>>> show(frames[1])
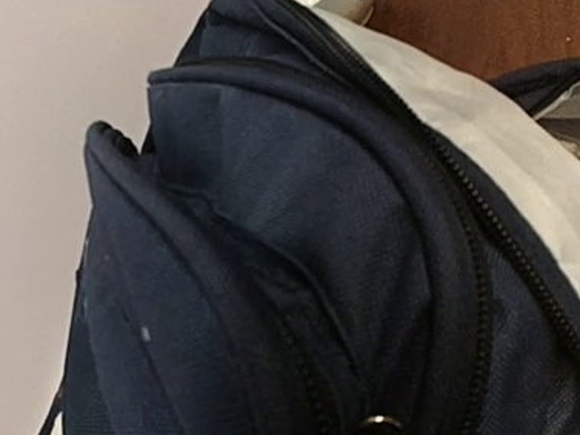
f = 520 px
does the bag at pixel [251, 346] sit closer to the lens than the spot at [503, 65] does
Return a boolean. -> True
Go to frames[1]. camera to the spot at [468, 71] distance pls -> The spot at [468, 71] appears at a camera distance of 34.6 cm.
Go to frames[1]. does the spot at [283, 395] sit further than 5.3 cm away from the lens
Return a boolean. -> True
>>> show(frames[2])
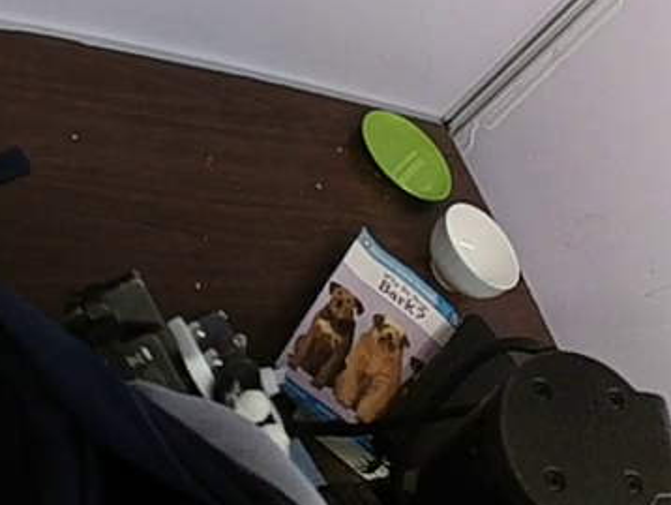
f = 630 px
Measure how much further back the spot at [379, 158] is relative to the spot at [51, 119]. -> Subtracting the depth of the spot at [51, 119] from that of the spot at [379, 158] gives 26.9 cm.
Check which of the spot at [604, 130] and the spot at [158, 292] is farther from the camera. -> Between the spot at [604, 130] and the spot at [158, 292], the object deeper in the scene is the spot at [604, 130].
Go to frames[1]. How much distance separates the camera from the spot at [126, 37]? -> As far as I can tell, the spot at [126, 37] is 62.9 cm from the camera.
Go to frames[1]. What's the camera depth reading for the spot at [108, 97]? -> The spot at [108, 97] has a depth from the camera of 61.1 cm.
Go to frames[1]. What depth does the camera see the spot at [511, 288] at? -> The camera's distance to the spot at [511, 288] comes out to 9.8 cm.
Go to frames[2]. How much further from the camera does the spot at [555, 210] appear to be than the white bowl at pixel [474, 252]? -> The extra depth of the spot at [555, 210] over the white bowl at pixel [474, 252] is 17.5 cm.
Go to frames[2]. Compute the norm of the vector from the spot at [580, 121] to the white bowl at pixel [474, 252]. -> The estimated distance from the white bowl at pixel [474, 252] to the spot at [580, 121] is 31.3 cm.
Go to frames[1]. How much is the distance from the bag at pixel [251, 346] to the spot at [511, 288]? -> The distance from the bag at pixel [251, 346] to the spot at [511, 288] is 5.5 cm.
